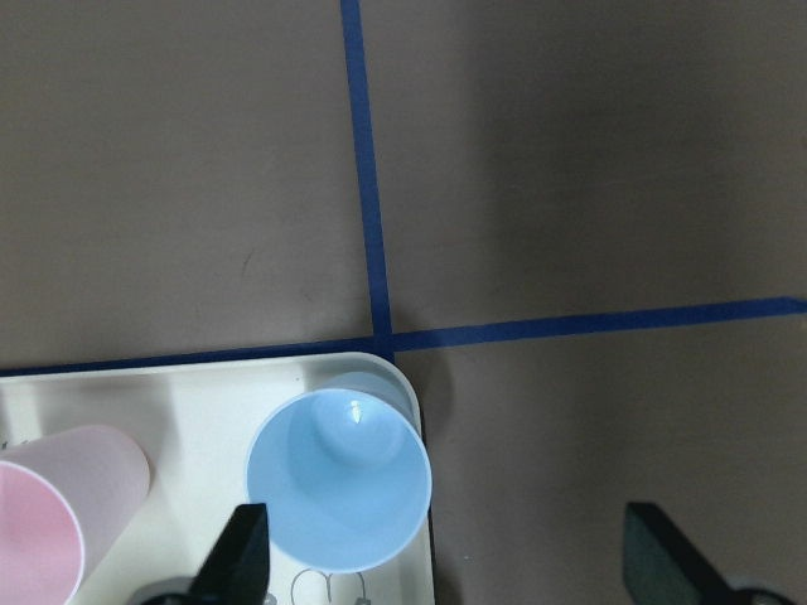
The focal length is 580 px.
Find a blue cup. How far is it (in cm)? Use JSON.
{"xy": [337, 463], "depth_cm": 28.4}
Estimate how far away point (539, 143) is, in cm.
27.0
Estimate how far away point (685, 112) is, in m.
0.27
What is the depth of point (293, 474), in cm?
27.3
